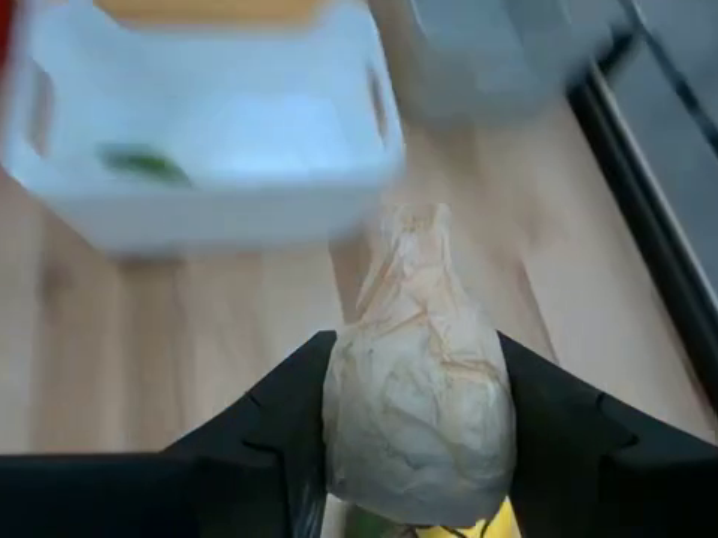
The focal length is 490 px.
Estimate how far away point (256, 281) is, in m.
0.31
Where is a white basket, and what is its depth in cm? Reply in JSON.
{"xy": [261, 103], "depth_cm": 36.1}
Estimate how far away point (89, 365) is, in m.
0.27
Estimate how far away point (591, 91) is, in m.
0.41
